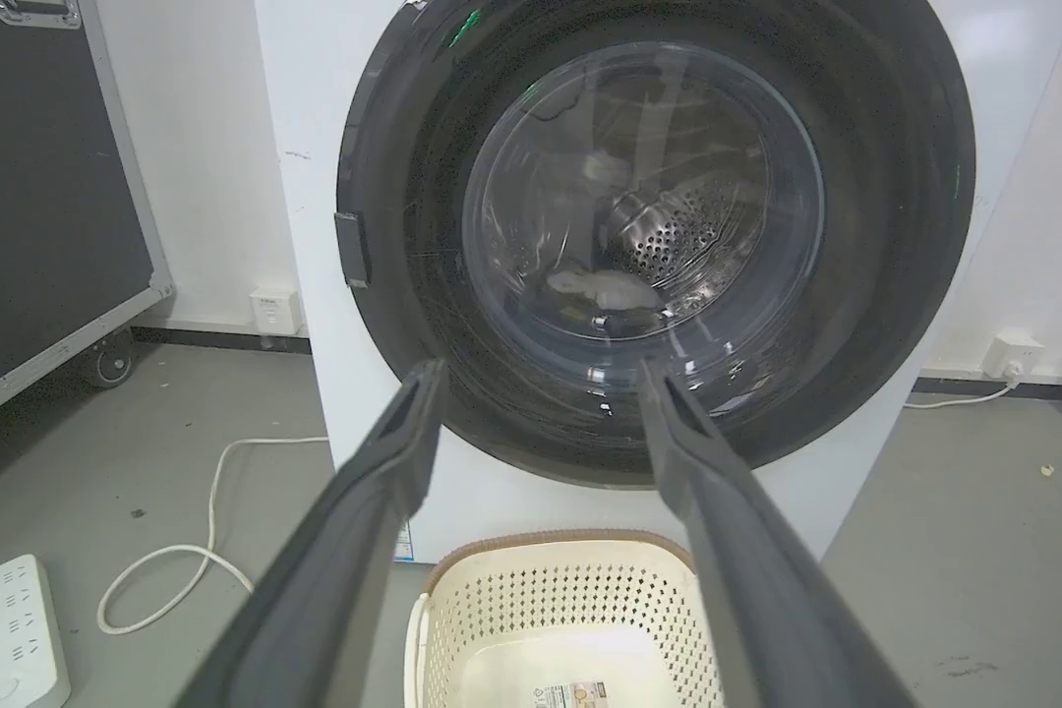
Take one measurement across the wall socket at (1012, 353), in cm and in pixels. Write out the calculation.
Real size: about 11.7 cm
Edges: (998, 377), (1025, 333)
Size in the image = sqrt((1025 - 998)^2 + (377 - 333)^2) = 52 px
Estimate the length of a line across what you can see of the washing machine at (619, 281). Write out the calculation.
Real size: about 55.1 cm
Edges: (301, 281), (957, 281)
Size in the image = 957 - 301 = 656 px
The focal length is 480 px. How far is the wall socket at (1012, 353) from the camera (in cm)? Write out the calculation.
Distance = focal length * real size / size in the image = 480 * 11.7 / 52 = 108.0 cm
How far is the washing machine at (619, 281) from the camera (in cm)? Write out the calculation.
Distance = focal length * real size / size in the image = 480 * 55.1 / 656 = 40.3 cm
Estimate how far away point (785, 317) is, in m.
0.432
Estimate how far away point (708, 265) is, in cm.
46.2
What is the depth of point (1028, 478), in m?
0.872
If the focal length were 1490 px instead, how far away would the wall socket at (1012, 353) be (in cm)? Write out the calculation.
Distance = focal length * real size / size in the image = 1490 * 11.7 / 52 = 335.2 cm
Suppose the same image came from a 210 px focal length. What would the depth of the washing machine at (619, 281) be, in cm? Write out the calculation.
Distance = focal length * real size / size in the image = 210 * 55.1 / 656 = 17.6 cm
